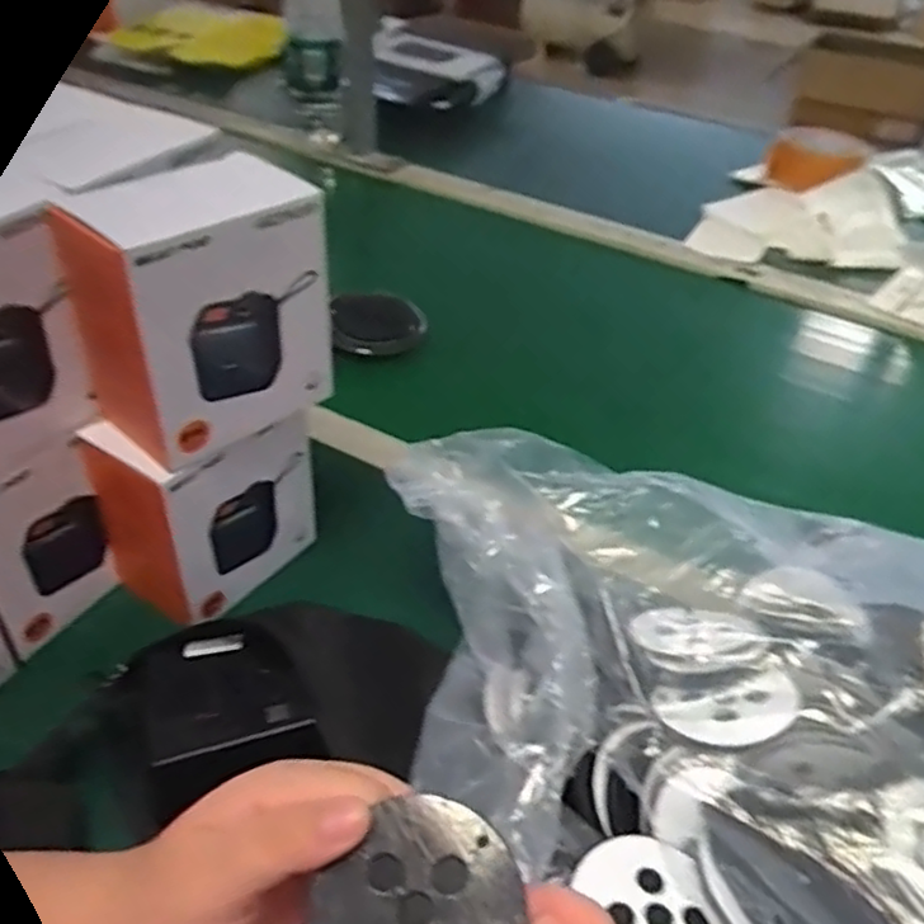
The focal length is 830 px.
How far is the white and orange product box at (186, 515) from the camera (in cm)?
45.1
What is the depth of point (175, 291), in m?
0.35
